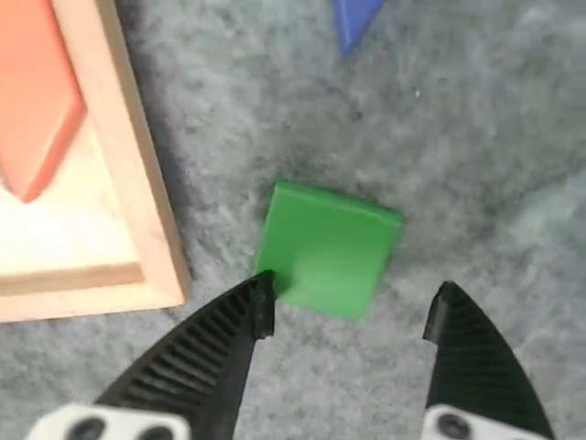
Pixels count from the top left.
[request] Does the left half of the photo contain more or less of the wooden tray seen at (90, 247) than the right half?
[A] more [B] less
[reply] [A] more
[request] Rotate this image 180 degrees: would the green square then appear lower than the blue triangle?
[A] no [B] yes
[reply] [A] no
